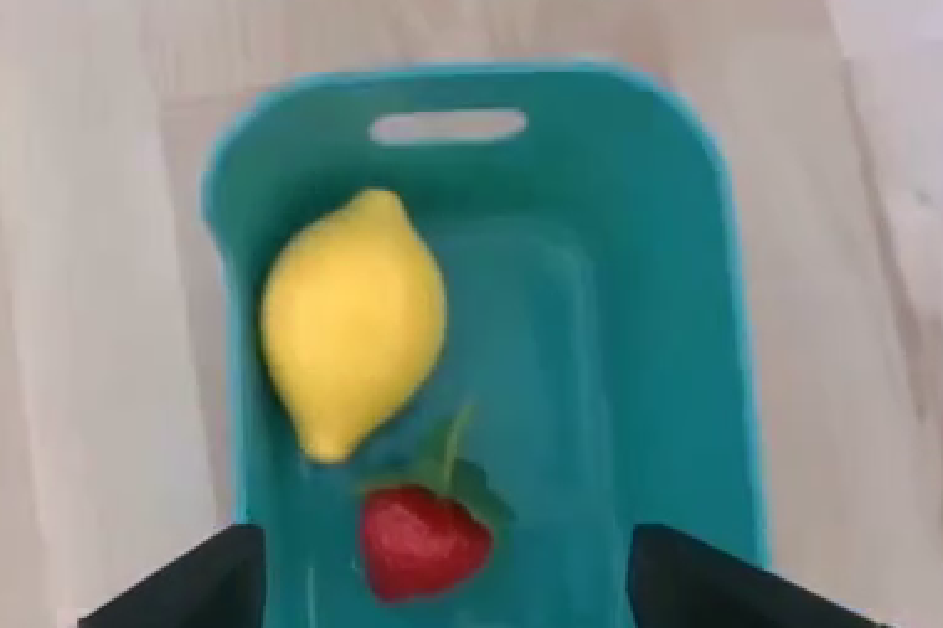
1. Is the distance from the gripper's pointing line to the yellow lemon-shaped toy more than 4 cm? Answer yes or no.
No.
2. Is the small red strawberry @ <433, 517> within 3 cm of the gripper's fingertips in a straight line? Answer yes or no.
No.
